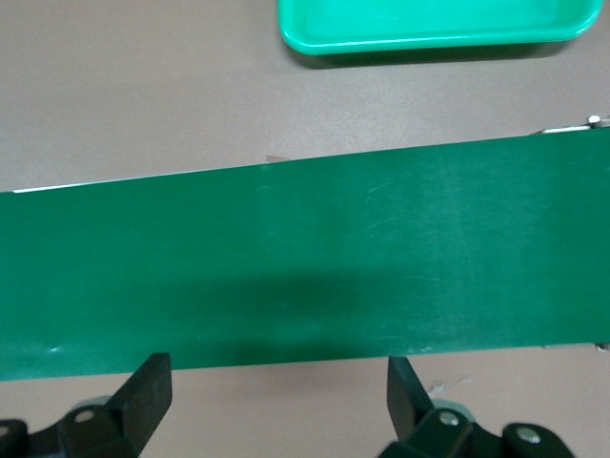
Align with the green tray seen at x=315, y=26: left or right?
right

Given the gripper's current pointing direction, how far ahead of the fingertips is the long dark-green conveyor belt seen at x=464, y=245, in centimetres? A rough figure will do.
around 10 centimetres

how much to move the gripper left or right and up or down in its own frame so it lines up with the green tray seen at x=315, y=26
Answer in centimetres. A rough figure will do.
right: 2 centimetres; up: 22 centimetres

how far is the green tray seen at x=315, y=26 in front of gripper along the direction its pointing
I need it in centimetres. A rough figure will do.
around 18 centimetres

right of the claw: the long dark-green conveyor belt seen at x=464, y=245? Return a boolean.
true

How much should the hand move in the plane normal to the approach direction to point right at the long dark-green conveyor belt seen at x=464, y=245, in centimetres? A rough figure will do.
right: 12 centimetres; up: 4 centimetres

